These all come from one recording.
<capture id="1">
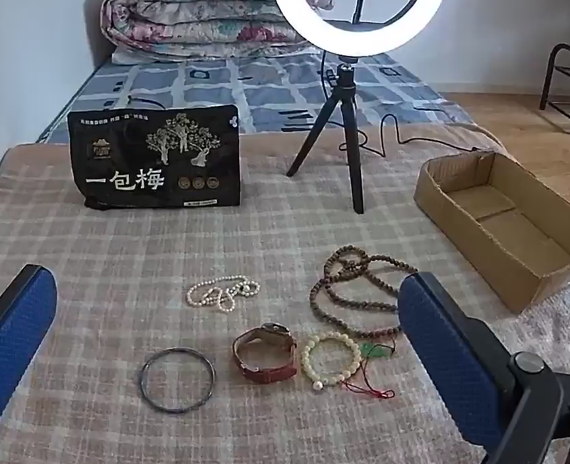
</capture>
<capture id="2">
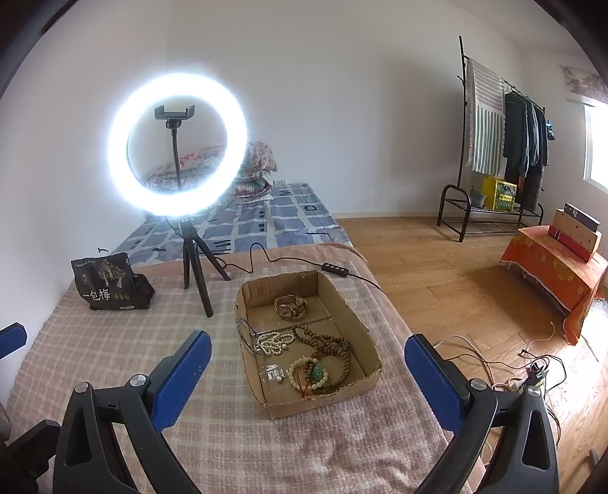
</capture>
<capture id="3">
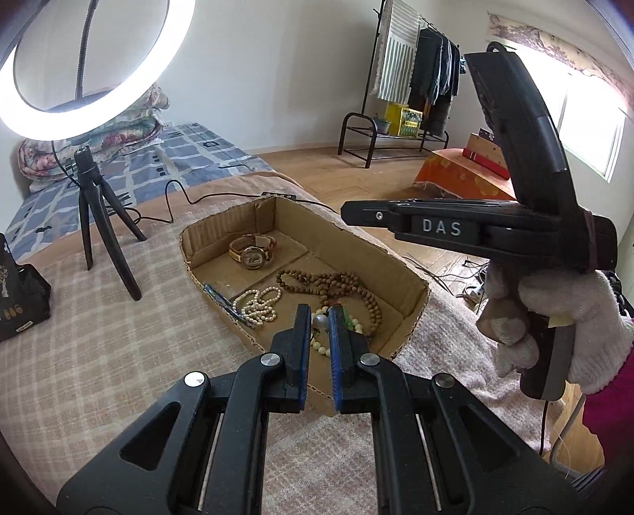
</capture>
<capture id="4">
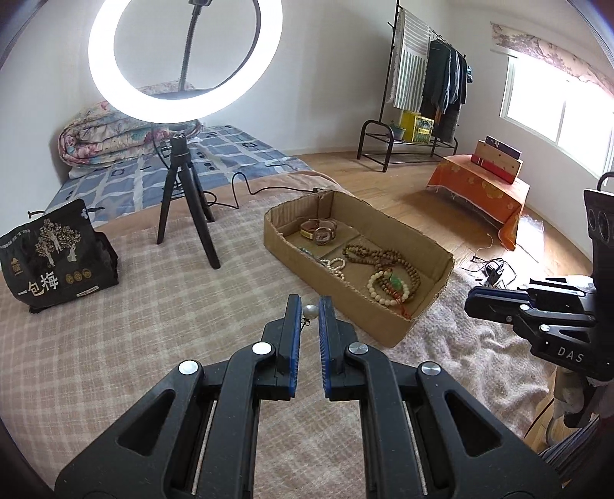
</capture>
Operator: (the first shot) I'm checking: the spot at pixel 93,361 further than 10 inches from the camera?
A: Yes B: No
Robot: A: Yes
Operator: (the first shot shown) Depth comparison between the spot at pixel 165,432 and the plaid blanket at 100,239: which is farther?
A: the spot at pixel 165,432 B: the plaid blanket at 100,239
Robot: B: the plaid blanket at 100,239
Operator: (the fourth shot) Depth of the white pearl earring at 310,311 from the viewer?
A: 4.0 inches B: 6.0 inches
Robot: B: 6.0 inches
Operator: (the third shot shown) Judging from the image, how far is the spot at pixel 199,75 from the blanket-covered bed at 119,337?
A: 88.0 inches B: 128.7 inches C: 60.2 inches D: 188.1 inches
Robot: C: 60.2 inches
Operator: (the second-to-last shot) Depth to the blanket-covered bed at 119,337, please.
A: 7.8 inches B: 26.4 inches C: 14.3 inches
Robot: A: 7.8 inches
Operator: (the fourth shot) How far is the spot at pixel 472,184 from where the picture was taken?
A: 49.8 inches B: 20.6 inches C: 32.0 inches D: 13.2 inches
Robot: A: 49.8 inches
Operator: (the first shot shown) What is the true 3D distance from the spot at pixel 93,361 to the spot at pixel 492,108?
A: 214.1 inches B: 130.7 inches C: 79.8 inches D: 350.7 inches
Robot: C: 79.8 inches
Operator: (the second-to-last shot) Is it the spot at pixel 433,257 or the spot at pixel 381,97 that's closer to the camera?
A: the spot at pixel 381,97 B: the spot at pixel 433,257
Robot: B: the spot at pixel 433,257
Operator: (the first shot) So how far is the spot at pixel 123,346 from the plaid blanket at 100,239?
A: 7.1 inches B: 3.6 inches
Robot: A: 7.1 inches
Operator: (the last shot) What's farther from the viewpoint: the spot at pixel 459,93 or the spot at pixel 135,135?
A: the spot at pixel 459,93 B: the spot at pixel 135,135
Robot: A: the spot at pixel 459,93
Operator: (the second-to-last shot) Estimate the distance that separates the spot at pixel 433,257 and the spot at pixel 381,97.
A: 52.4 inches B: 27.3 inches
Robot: A: 52.4 inches
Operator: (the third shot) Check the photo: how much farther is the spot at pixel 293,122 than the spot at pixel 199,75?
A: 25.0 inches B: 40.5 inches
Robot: A: 25.0 inches
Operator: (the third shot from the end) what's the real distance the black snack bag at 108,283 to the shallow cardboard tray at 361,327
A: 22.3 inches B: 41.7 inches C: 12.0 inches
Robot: A: 22.3 inches
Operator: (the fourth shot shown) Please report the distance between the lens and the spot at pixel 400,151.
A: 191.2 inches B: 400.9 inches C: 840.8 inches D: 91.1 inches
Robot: D: 91.1 inches
